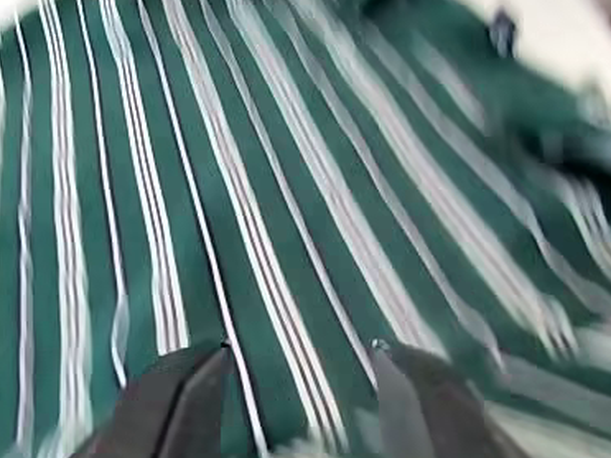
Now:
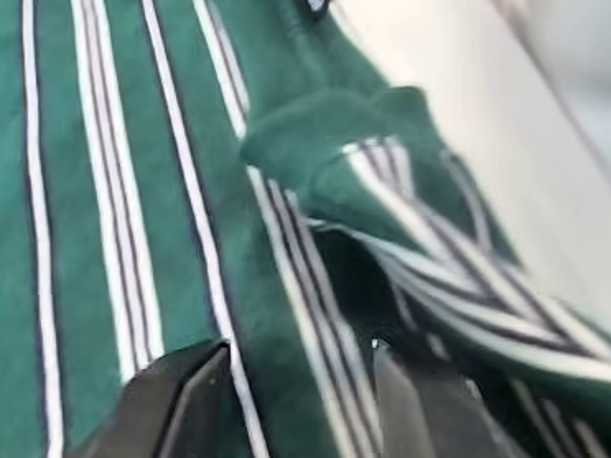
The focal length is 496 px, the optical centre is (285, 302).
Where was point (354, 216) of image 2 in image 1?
moved
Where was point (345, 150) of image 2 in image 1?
moved
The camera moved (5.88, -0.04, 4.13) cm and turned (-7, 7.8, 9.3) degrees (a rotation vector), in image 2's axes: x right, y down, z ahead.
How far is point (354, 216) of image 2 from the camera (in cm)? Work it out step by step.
Match in image 1: it moved, so can't triangulate
Depth by eye ≈ 10.0 cm
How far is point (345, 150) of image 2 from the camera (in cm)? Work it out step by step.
Match in image 1: it moved, so can't triangulate
Depth by eye ≈ 10.4 cm
